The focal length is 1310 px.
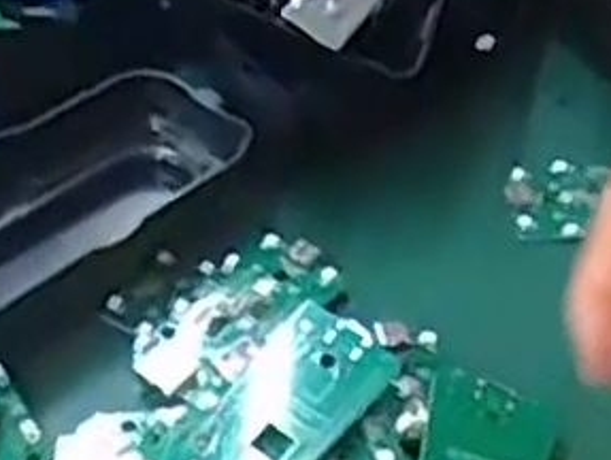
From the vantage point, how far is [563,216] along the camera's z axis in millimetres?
392

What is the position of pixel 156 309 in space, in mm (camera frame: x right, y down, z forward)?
(-41, 22, 365)

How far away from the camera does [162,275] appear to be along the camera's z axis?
37.7 cm

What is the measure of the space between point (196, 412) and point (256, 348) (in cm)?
2.2

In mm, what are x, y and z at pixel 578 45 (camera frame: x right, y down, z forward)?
(91, -62, 437)

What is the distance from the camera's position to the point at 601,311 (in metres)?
0.262

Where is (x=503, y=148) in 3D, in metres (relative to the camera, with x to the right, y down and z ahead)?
(0.062, -0.026, 0.406)

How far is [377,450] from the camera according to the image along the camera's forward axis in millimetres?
316

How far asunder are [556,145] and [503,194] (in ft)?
0.095

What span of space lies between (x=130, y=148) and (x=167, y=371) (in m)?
0.086

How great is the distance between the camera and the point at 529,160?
40.7cm

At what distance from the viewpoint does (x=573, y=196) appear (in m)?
0.394

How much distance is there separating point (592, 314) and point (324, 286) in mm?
118

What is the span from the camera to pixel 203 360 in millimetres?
343

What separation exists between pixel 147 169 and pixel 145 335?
6.6 centimetres

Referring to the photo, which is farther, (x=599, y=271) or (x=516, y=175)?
(x=516, y=175)

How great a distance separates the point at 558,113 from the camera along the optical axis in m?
0.422

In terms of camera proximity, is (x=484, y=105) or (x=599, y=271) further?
(x=484, y=105)

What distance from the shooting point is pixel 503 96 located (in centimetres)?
41.6

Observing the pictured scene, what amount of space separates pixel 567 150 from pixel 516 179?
0.022 meters
